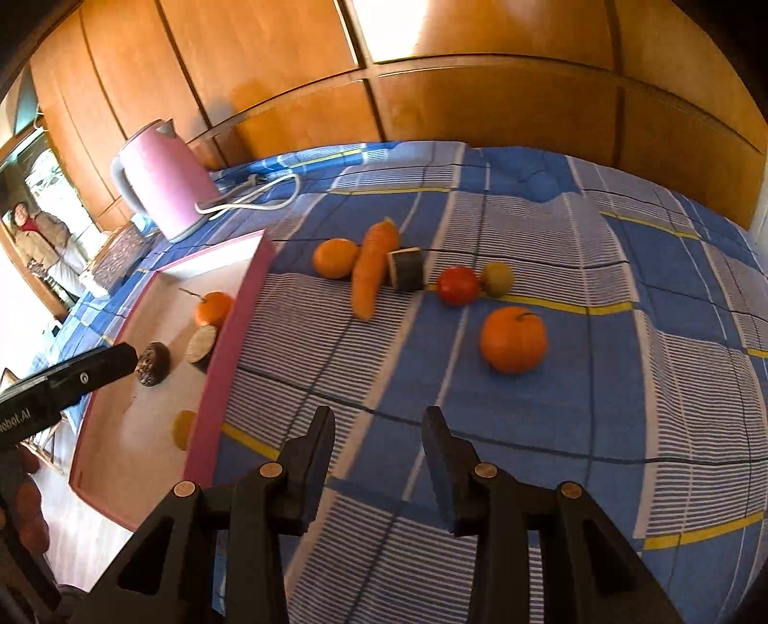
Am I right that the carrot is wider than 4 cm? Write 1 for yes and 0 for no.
0
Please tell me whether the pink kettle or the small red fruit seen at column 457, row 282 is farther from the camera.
pink kettle
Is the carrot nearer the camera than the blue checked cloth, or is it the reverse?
blue checked cloth
